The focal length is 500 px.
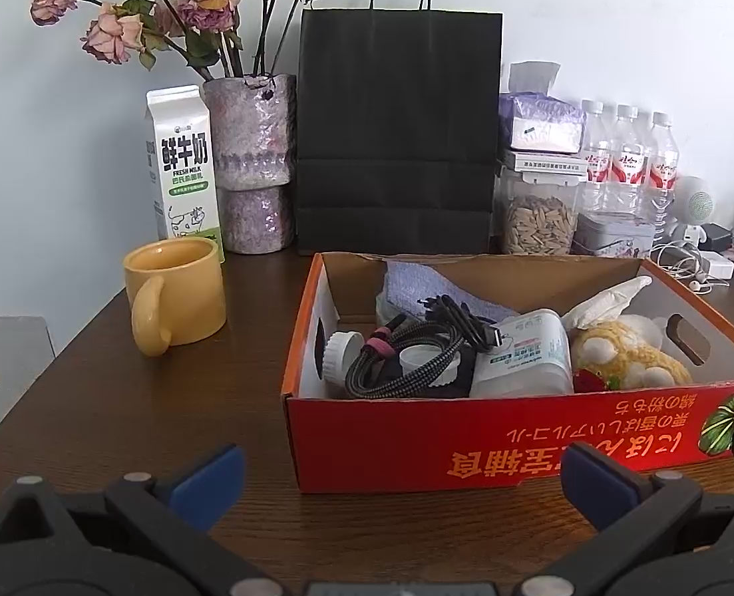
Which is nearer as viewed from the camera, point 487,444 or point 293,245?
point 487,444

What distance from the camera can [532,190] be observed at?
2.005ft

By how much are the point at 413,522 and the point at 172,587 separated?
0.731 feet

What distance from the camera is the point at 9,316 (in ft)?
2.75

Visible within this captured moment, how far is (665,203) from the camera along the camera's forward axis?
0.68 meters

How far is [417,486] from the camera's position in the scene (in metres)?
0.27

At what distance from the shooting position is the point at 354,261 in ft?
1.48

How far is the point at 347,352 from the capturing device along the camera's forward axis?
0.34 metres

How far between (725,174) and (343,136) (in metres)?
0.66

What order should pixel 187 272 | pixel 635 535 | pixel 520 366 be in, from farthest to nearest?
1. pixel 187 272
2. pixel 520 366
3. pixel 635 535

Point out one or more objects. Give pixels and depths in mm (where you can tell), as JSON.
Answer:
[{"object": "milk carton", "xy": [184, 163], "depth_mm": 562}, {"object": "black paper bag", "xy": [397, 130], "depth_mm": 599}, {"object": "red cardboard box", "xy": [534, 433], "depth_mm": 252}, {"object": "white-capped bottle", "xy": [524, 360], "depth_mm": 300}, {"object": "wooden table", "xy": [94, 433], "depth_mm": 323}, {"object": "coiled black cable", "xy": [407, 356]}]

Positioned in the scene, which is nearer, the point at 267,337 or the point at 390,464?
the point at 390,464

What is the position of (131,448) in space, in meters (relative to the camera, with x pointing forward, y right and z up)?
(0.309, -0.167, -0.103)

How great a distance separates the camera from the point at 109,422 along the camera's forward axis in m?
0.34

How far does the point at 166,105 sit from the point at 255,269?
23.8 cm

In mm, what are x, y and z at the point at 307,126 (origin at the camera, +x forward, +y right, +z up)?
(600, -77, 216)

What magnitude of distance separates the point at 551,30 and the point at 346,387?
61.2cm

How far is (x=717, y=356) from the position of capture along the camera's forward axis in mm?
320
